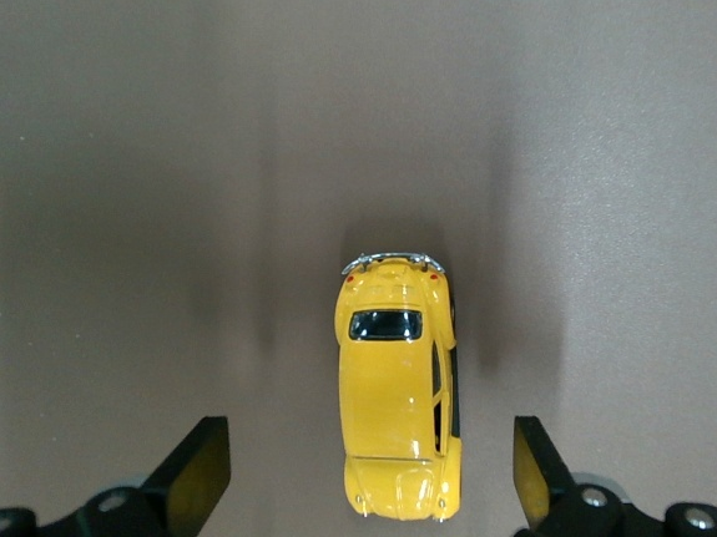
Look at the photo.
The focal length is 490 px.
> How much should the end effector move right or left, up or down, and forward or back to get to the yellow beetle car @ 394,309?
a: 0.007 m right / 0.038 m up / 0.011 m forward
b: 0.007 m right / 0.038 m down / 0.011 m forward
a: 0.007 m right / 0.038 m up / 0.011 m forward
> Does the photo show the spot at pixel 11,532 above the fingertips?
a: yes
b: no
b: no
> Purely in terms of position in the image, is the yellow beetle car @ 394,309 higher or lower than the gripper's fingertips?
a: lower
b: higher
b: higher
